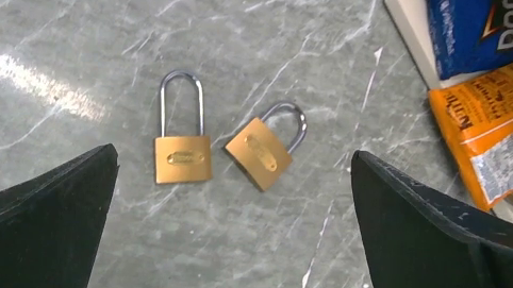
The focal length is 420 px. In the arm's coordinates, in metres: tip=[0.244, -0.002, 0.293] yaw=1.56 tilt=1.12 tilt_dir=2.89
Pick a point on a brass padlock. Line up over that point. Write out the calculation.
Brass padlock: pixel (181, 156)
Spot straight below the gripper: (113, 171)
Gap right in the image ≈ 0.062 m
Gap up in the image ≈ 0.016 m
Image right, in the arm's axes = (cos(yaw), sin(yaw)) = (cos(1.56), sin(1.56)) = (0.011, 1.000)
Image up, in the arm's axes = (-sin(yaw), cos(yaw)) = (-1.000, 0.011)
Move = gap right × image right + gap up × image up = 0.062 × (0.011, 1.000) + 0.016 × (-1.000, 0.011) = (-0.015, 0.062) m
Target = tip + move = (0.244, -0.002) + (-0.015, 0.062) = (0.229, 0.060) m
Length of the move = √((-0.015)² + 0.062²) = 0.064 m
Lined up already (within 0.02 m)? 0.064 ≥ 0.02, so no
